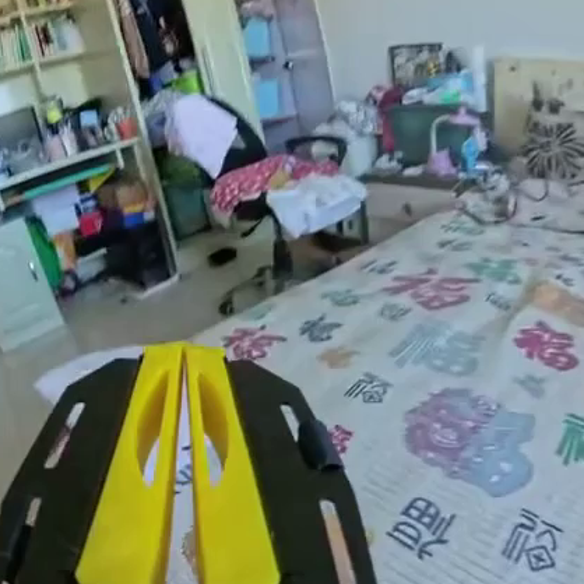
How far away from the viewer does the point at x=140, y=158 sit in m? 1.68 m
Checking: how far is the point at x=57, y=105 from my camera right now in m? 1.59 m
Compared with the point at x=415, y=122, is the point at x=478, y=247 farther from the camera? no
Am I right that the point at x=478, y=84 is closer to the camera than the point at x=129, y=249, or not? yes
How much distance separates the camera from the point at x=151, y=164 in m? 1.69 m
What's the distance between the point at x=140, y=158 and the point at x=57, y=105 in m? 0.52 m
